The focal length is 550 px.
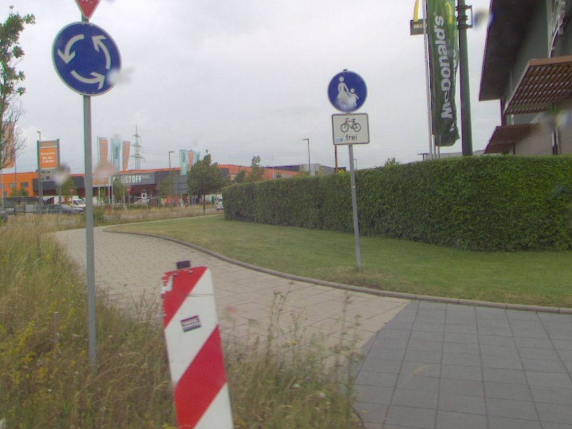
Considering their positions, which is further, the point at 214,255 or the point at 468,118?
the point at 468,118

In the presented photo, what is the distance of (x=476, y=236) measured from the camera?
1044 cm

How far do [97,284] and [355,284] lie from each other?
3.98m

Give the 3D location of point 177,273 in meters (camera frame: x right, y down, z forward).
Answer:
(-1.82, 0.95, 9.12)

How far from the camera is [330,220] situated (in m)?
15.7

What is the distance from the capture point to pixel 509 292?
6.73m

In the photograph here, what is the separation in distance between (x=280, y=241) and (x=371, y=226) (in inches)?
89.8

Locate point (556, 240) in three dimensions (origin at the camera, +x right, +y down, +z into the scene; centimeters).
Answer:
(466, 42, 984)

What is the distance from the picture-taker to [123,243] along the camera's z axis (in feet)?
47.5

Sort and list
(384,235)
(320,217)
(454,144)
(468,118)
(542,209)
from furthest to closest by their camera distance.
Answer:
(468,118) → (454,144) → (320,217) → (384,235) → (542,209)

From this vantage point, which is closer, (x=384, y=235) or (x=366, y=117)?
(x=366, y=117)

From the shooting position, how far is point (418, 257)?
1011cm

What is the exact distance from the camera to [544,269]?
826 centimetres

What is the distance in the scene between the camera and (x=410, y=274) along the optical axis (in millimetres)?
8249

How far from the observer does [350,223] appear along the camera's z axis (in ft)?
47.9

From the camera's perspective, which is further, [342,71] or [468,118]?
[468,118]

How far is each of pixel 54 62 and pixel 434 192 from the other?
8.33m

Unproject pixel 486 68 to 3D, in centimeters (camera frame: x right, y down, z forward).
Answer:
(1348, -944, 3754)

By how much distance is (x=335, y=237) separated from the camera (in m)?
14.0

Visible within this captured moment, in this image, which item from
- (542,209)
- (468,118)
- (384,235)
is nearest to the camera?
(542,209)

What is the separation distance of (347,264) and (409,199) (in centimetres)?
355

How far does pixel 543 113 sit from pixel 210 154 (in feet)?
92.1

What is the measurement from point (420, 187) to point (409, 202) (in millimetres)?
514
